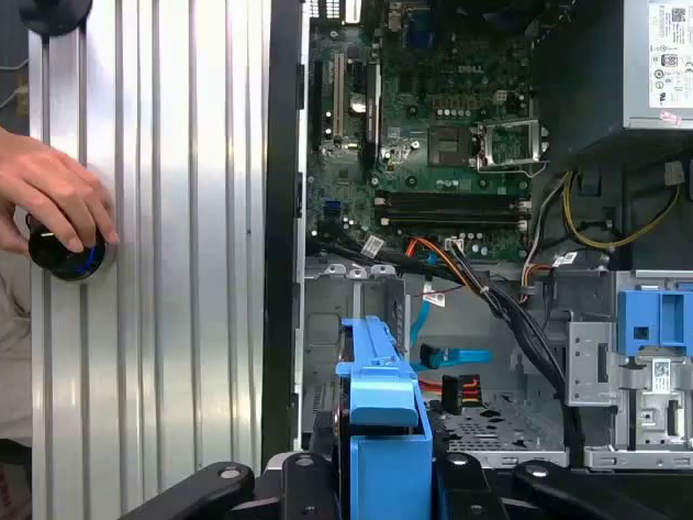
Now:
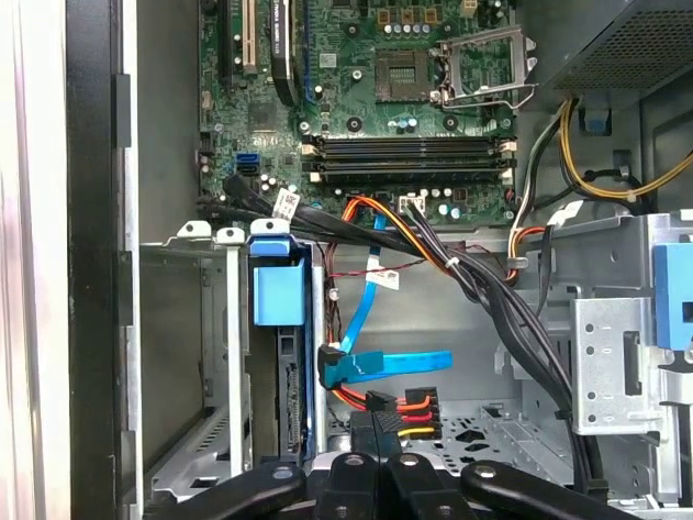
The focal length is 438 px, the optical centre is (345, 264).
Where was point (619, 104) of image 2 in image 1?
[608, 174]
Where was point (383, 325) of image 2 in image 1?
[431, 331]
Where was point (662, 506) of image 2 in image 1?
[617, 450]
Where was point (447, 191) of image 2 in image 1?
[479, 235]
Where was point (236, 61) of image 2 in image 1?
[327, 131]
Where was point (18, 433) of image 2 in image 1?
[146, 402]
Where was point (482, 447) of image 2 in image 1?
[500, 420]
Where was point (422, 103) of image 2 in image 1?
[462, 168]
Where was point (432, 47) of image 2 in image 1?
[471, 126]
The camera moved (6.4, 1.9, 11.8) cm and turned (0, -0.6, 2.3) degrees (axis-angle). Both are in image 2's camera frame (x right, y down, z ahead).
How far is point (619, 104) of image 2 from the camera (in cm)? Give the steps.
Same point in image 1: (608, 174)
Lens distortion: small
With the camera's turn undone = (608, 174) rotated by (0, 0.6, -2.3) degrees = (610, 163)
Parallax in y = 163 - 104 = 59 px
Pixels from centre = 163 - 264 = -101 px
Depth = (focal length × move down - pixels from centre × move ahead) / parallax = (438 × 1.9 - (-101) × 11.8) / 59 = (832.2 - (-1191.8)) / 59 = 2024 / 59 = 34.3 cm
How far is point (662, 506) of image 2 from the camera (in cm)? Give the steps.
Same point in image 1: (617, 450)
Lens distortion: small
With the camera's turn undone = (617, 450) rotated by (0, 0.6, -2.3) degrees = (631, 440)
Parallax in y = 440 - 506 = -66 px
Pixels from centre = 440 - 264 = 176 px
Depth = (focal length × move down - pixels from centre × move ahead) / parallax = (438 × 1.9 - 176 × 11.8) / (-66) = (832.2 - 2076.8) / (-66) = -1244.6 / (-66) = 18.9 cm
